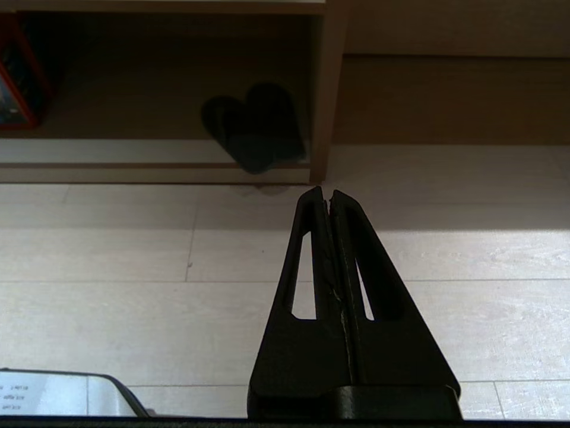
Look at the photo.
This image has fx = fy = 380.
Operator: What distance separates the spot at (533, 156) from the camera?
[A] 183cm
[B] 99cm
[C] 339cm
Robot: B
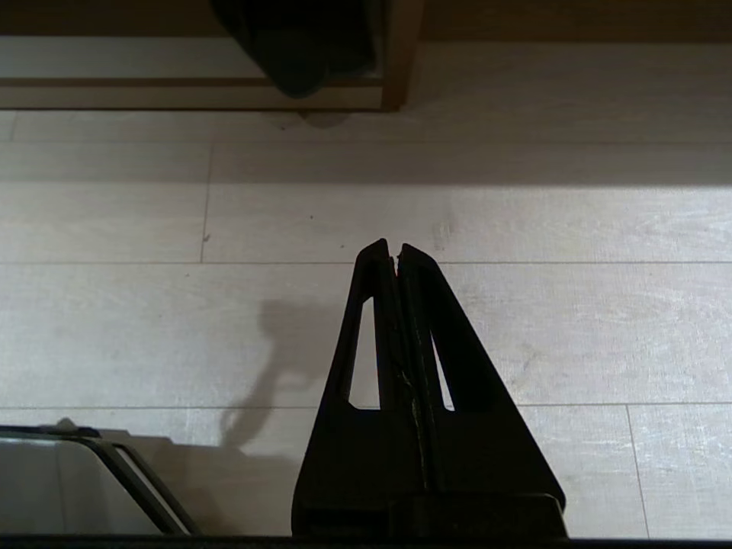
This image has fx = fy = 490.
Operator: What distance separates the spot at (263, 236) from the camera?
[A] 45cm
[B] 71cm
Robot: B
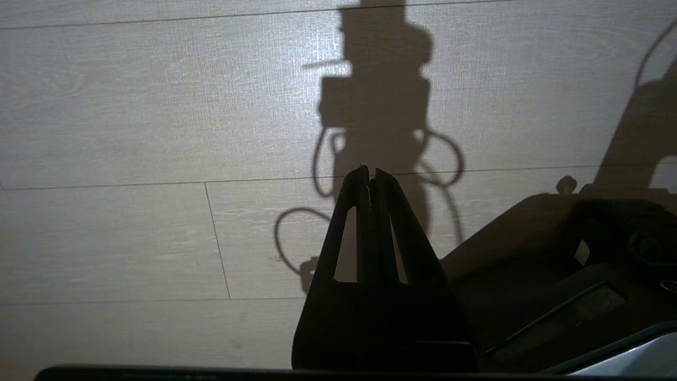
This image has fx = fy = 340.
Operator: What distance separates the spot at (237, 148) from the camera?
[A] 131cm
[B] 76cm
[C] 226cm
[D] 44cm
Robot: D
